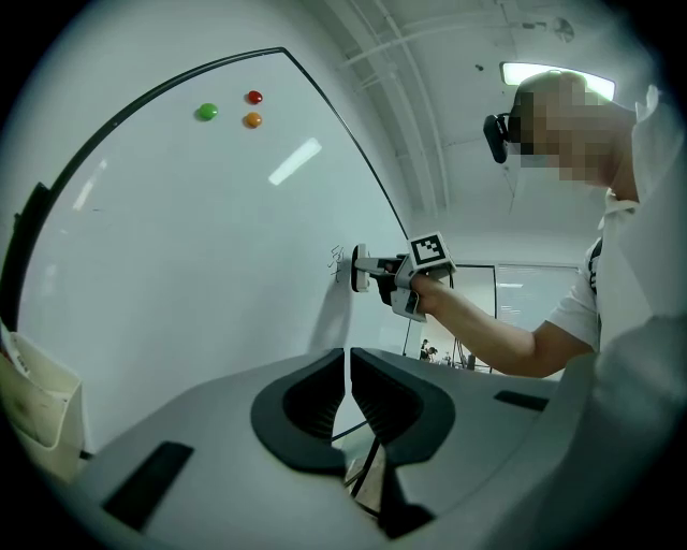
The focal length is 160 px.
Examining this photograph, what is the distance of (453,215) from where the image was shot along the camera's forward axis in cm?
231.7

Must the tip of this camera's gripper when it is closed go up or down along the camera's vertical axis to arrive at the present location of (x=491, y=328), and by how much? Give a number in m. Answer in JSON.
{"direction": "down", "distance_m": 0.043}

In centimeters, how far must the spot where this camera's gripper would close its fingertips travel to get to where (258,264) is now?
19.9

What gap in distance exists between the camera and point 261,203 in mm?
232

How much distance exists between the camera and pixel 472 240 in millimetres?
2045

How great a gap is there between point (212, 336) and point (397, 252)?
0.710 m

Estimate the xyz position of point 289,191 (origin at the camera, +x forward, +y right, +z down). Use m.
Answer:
(0.273, -0.104, -0.149)

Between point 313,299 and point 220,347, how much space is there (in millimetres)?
187

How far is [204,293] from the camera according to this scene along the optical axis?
0.560ft

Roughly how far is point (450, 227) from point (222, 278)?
9.483ft

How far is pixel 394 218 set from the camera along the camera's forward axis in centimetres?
69.1

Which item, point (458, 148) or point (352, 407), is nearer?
point (352, 407)

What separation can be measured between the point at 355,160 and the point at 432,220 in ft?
8.317

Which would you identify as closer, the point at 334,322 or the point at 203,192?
the point at 203,192

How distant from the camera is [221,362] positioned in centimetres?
18.0

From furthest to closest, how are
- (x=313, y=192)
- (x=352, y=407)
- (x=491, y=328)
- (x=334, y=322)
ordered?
(x=352, y=407) → (x=334, y=322) → (x=313, y=192) → (x=491, y=328)

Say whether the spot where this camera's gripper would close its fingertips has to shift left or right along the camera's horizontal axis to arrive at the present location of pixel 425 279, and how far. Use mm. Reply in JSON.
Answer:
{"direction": "right", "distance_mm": 139}

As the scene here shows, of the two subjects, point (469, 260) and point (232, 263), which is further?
point (469, 260)

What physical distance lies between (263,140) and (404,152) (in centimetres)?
240.0

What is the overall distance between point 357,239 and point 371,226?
104mm

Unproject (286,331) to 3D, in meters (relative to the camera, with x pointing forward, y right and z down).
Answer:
(0.270, -0.106, 0.106)

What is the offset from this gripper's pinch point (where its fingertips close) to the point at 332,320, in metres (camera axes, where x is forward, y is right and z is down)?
(0.257, -0.039, 0.060)

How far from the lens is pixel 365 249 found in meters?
0.379

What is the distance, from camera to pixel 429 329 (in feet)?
8.818

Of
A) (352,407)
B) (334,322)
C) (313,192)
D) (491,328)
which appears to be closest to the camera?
(491,328)

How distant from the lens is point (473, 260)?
6.400ft

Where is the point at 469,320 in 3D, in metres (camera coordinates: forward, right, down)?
(0.236, 0.217, 0.085)
